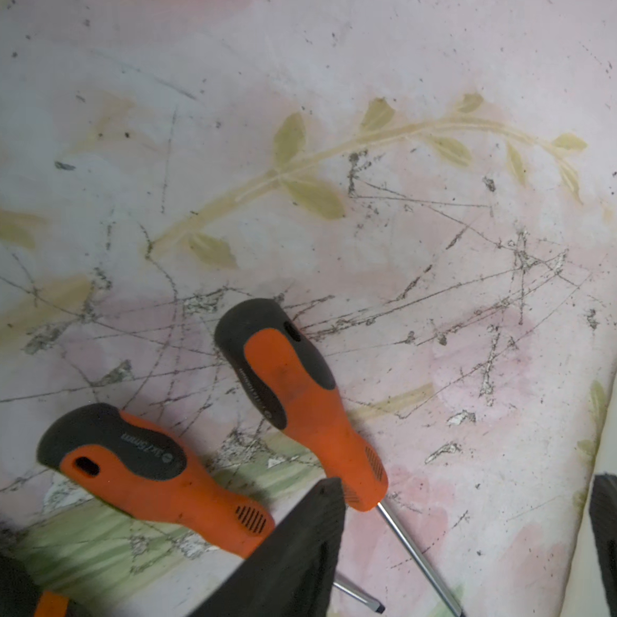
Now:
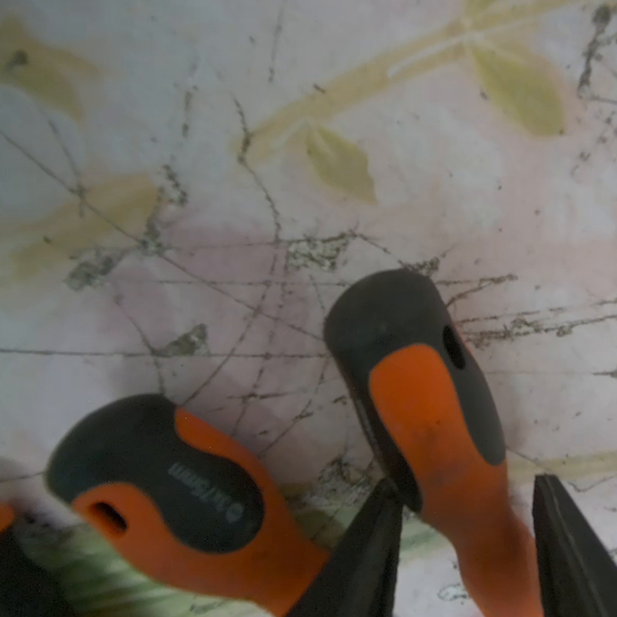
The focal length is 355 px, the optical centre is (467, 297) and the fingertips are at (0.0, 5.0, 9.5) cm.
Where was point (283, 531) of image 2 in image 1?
[201, 473]
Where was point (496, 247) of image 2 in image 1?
[318, 281]
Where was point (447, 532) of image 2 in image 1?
[306, 436]
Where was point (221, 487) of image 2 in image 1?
[156, 445]
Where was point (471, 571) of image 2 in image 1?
[334, 469]
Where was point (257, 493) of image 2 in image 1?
[180, 449]
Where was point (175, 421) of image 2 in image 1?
[120, 413]
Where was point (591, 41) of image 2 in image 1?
[351, 170]
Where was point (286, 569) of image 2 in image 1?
[205, 494]
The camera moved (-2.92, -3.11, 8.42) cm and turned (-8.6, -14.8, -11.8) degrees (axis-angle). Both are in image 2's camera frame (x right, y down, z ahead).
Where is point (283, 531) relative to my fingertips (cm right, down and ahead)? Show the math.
Match in image 1: (201, 473)
Lens distortion: small
Without the rotation = (201, 473) rotated by (8.6, 14.8, 11.8) degrees = (312, 353)
Disparity in y = 353 - 531 = -178 px
Pixels from centre = 353 - 297 = 56 px
Depth = (focal length × move down - pixels from centre × move ahead) / disparity = (355 × (-3.11) - 56 × 8.42) / (-178) = (-1104.05 - 471.52) / (-178) = -1575.57 / (-178) = 8.9 cm
Right of the camera ≈ -4.6 cm
Down from the camera ≈ 5.5 cm
Offset = (right, down, depth) - fingertips = (-4.6, 5.5, 8.9) - (0.0, 5.0, 9.5) = (-4.6, 0.5, -0.6) cm
Would closing now pinch that exact spot? maybe
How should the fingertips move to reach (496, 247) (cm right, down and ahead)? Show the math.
Match in image 1: (318, 281)
Lens distortion: small
Without the rotation = (318, 281) rotated by (8.6, 14.8, 11.8) degrees = (426, 210)
Disparity in x = 426 - 496 = -70 px
Pixels from centre = 426 - 467 = -41 px
Depth = (focal length × move right - pixels from centre × move ahead) / disparity = (355 × (-2.92) - (-41) × 8.42) / (-70) = (-1036.6 - (-345.22)) / (-70) = -691.38 / (-70) = 9.9 cm
Right of the camera = (x - centre x) × depth / focal length = (496 - 467) × 9.9 / 355 = 0.8 cm
Down from the camera = (y - centre y) × depth / focal length = (247 - 297) × 9.9 / 355 = -1.4 cm
Offset = (right, down, depth) - fingertips = (0.8, -1.4, 9.9) - (0.0, 5.0, 9.5) = (0.8, -6.4, 0.4) cm
Would closing now pinch that exact spot? no
